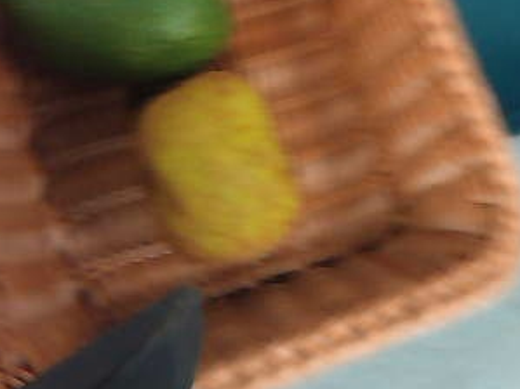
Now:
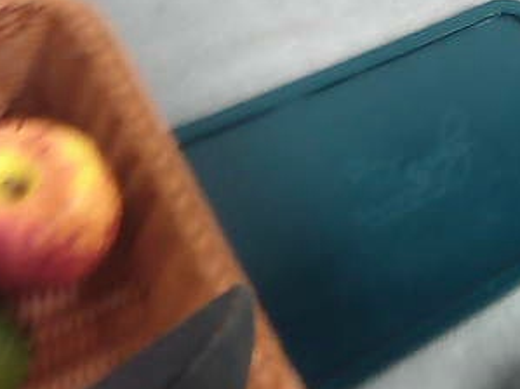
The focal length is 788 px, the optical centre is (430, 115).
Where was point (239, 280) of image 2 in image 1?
out of view
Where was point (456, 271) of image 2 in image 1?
out of view
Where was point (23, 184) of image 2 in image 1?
out of view
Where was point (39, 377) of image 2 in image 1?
[219, 59]
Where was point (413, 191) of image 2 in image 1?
out of view
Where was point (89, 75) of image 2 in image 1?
out of view
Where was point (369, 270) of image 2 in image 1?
out of view
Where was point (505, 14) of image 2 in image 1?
out of view
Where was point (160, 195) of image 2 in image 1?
out of view
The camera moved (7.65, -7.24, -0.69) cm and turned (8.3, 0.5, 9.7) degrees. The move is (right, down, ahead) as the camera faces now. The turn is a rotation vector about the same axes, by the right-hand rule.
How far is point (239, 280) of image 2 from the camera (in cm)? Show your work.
In image 1: out of view, so can't triangulate
Estimated depth ≈ 33.0 cm
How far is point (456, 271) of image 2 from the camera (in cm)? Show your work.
In image 1: out of view, so can't triangulate
Estimated depth ≈ 41.6 cm
